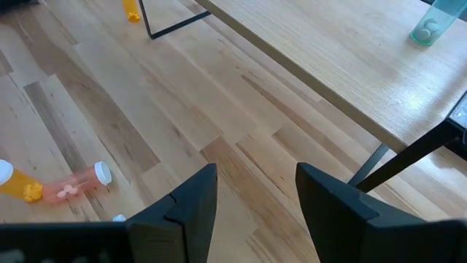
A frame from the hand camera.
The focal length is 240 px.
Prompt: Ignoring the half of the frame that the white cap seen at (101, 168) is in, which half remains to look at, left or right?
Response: right

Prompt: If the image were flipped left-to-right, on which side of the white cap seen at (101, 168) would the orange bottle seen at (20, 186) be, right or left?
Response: right

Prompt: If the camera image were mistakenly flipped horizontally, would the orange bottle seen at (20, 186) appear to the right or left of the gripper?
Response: right

